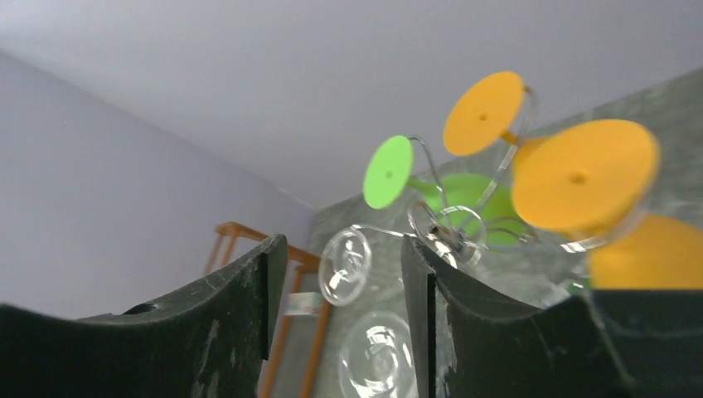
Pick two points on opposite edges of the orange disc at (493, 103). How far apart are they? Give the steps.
True span ≈ 7.5 cm
Endpoints: (448, 150), (520, 77)
Span in pixels = √((520 − 448)² + (150 − 77)²) = 103 px
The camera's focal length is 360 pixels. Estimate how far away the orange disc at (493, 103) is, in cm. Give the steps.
Distance = focal length × true span / span in pixels = 360 × 7.5 / 103 = 26.2 cm
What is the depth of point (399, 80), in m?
0.620
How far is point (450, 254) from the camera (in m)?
0.267
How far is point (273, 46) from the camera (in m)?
0.608
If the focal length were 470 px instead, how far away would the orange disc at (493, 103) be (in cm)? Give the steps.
Distance = focal length × true span / span in pixels = 470 × 7.5 / 103 = 34.2 cm
